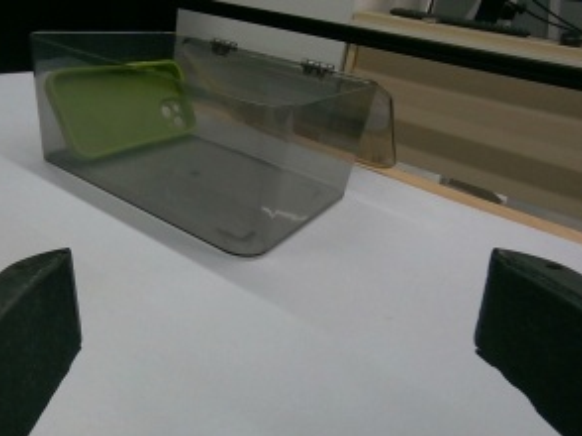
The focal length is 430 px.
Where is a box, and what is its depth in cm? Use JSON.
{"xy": [214, 131], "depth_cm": 24.9}
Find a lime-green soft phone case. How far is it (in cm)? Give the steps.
Position in the image: (121, 104)
Edge pixels: (110, 67), (131, 147)
Apparent size = √((131 − 110)² + (147 − 67)²) = 83 px
True size ≈ 5.3 cm
Distance from the camera = focal length × true size ÷ apparent size = 430 × 5.3 ÷ 83 = 27.5 cm
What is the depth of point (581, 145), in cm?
114.4
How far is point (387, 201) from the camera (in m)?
0.391
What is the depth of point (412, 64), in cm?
132.7
